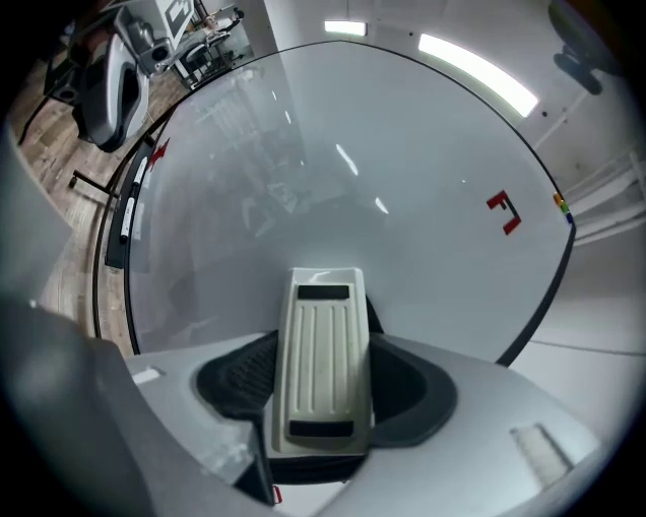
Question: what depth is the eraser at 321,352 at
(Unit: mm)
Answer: 76

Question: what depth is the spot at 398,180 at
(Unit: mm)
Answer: 139

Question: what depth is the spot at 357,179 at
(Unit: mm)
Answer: 143

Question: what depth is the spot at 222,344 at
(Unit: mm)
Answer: 128

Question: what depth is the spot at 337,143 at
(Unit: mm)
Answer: 157

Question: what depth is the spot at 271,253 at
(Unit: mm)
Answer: 135

